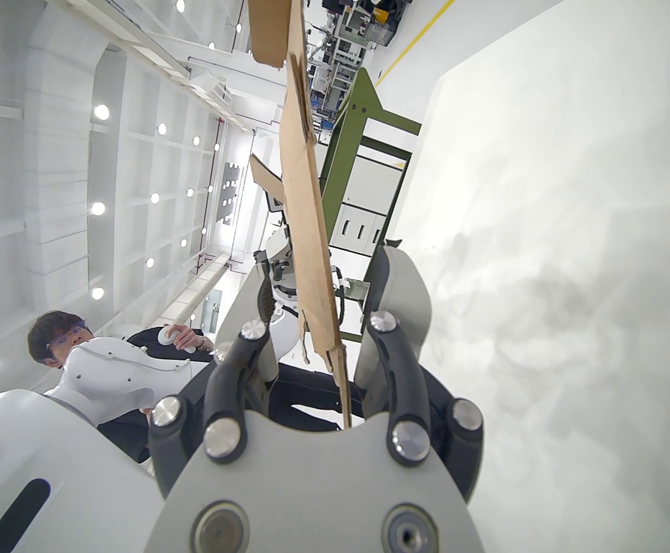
farther from camera: the surface at (297,422) than the carton at (303,208)?
Answer: yep
farther from camera: the surface at (229,78) than the surface at (246,342)?
Answer: yep
farther from camera: the surface at (413,18) than the surface at (89,117)?
Answer: nope
farther from camera: the surface at (143,70) than the surface at (208,427)?
Answer: yep
Estimate, in the real 3D scene, the distance from the surface at (229,78) to the carton at (303,208). Use m.
Answer: It's about 7.67 meters.
If you measured straight from the surface at (208,427) to the surface at (413,18) with a ruler, what would you get? Use m.
Answer: approx 4.12 meters
If you measured straight from the surface at (143,70) to the surface at (89,117) with a ruler, what would you get? Use m.
Answer: About 1.70 meters.
